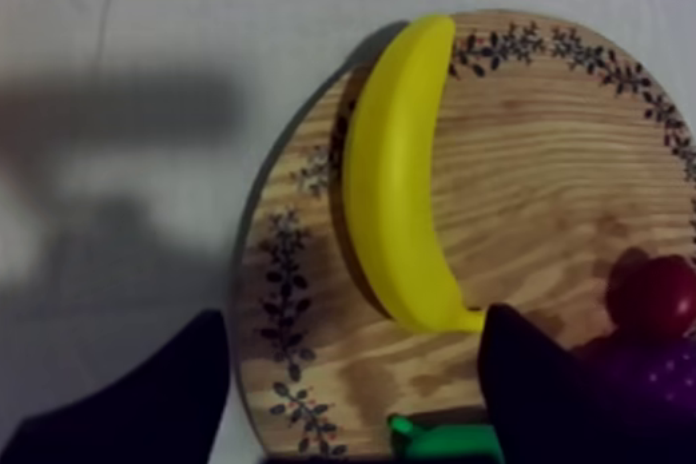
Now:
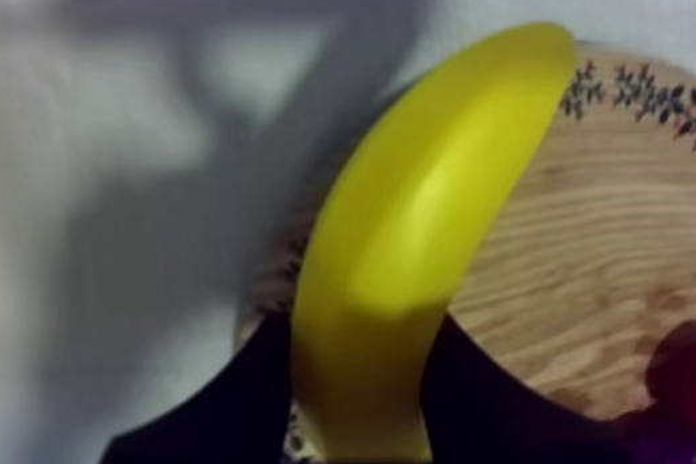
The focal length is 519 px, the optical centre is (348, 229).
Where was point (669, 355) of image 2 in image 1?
[623, 278]
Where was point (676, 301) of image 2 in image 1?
[620, 228]
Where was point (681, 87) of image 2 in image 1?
[601, 48]
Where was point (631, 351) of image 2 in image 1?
[589, 273]
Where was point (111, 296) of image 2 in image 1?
[114, 219]
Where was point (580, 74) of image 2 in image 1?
[526, 31]
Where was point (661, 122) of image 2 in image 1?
[589, 72]
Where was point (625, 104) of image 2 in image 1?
[561, 57]
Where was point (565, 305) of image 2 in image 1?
[531, 225]
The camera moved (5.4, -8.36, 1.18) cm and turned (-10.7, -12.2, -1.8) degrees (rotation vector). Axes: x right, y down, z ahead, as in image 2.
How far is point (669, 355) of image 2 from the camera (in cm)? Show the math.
Match in image 1: (623, 278)
Lens distortion: too large to triangulate
Depth by eye ~ 24.1 cm
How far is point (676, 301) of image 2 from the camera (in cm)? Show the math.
Match in image 1: (620, 228)
Lens distortion: too large to triangulate
Depth by eye ~ 23.4 cm
